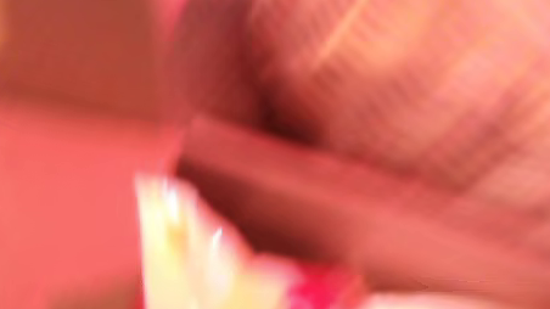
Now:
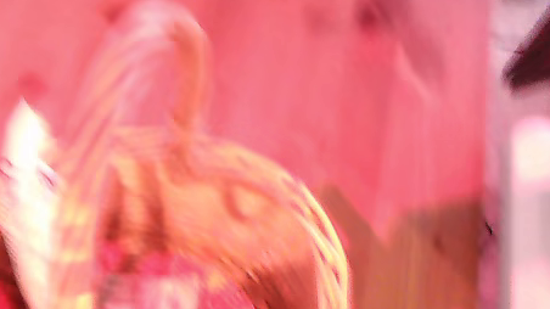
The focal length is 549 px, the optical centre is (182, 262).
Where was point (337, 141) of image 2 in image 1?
out of view
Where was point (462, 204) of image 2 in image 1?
out of view
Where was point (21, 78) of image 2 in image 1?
out of view
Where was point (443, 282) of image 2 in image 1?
out of view
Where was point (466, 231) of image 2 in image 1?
out of view
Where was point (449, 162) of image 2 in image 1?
out of view
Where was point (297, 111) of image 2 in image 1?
out of view
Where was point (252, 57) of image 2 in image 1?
out of view
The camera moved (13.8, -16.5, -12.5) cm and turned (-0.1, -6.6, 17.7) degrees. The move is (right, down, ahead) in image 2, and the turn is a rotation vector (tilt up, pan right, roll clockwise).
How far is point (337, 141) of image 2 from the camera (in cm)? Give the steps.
Match in image 1: out of view, so can't triangulate
Estimated depth ≈ 47.1 cm
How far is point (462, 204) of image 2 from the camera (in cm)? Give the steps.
Match in image 1: out of view, so can't triangulate
Estimated depth ≈ 45.7 cm
